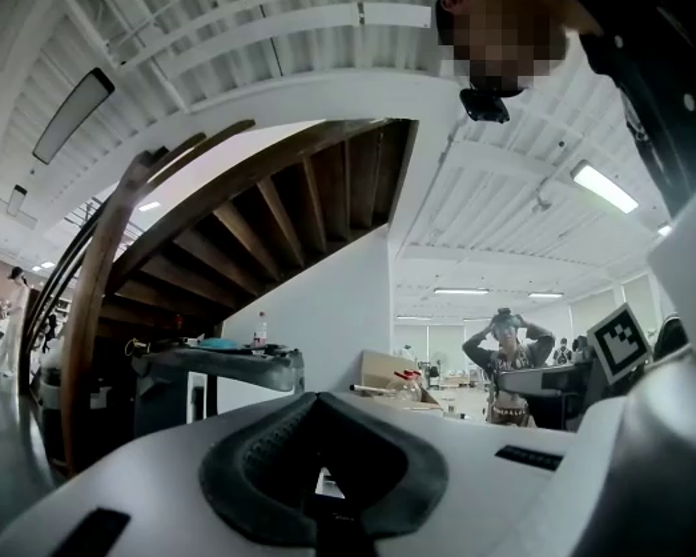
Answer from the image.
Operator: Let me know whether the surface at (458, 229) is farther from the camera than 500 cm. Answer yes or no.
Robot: No.
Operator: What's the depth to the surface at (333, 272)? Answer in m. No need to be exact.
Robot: The depth is 2.08 m.
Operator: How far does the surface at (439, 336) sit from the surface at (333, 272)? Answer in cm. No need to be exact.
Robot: Close to 554 cm.
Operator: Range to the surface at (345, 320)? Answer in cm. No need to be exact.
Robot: Around 194 cm.
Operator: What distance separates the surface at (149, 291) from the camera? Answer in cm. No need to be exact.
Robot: Looks like 99 cm.
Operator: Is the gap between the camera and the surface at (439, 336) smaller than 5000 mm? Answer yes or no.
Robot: No.
